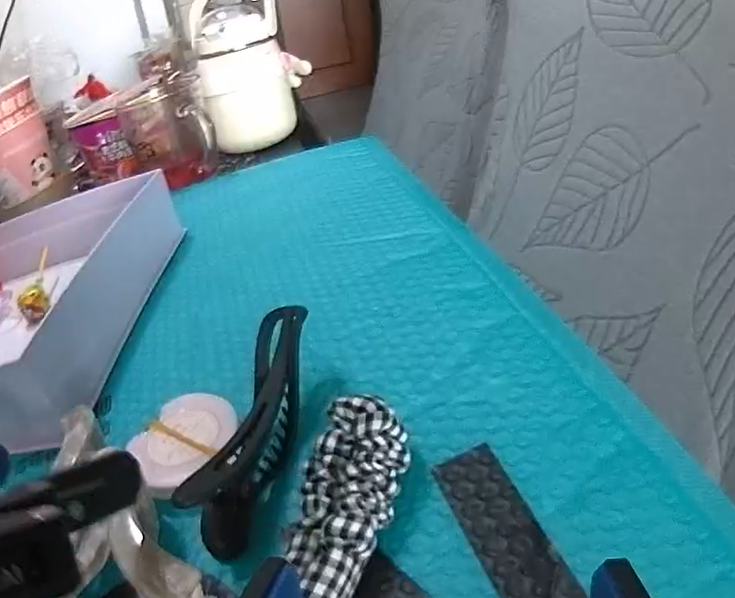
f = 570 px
Estimate how far from the lens the checked scrunchie seen at x=348, y=497 is. Give it in metres. A rough figure will do. Format: JSON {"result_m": 0.18}
Let me know the depth of pixel x=108, y=14. Give it in metres. A rough figure will do. Format: JSON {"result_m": 0.95}
Give me the depth of pixel x=291, y=65. Give it in metres. A rough figure will do. Format: JSON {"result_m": 0.59}
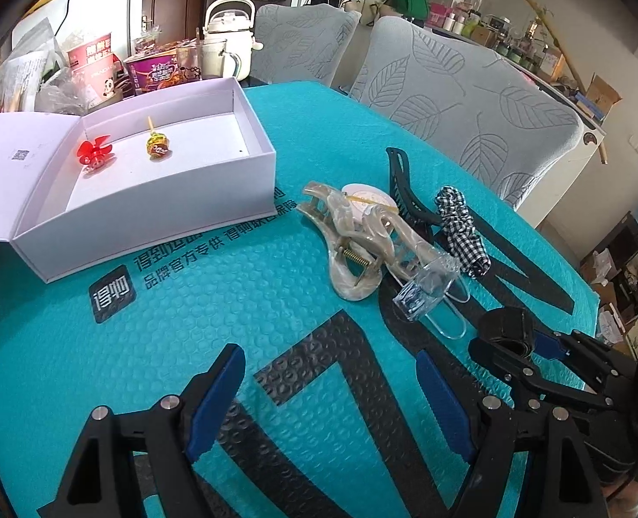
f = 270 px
Estimate how far from the lens the open white cardboard box seen at x=155, y=224 is. Give it in metres. A rough figure will do. Format: JSON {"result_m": 0.17}
Let me know the depth of the teal bubble-wrap mailer seen at x=285, y=126. Give it in metres. A rough figure will do. Format: JSON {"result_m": 0.31}
Give me the depth of the yellow-wrapped lollipop seen at x=157, y=147. Give it in metres. A rough figure will do. Format: JSON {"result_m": 0.23}
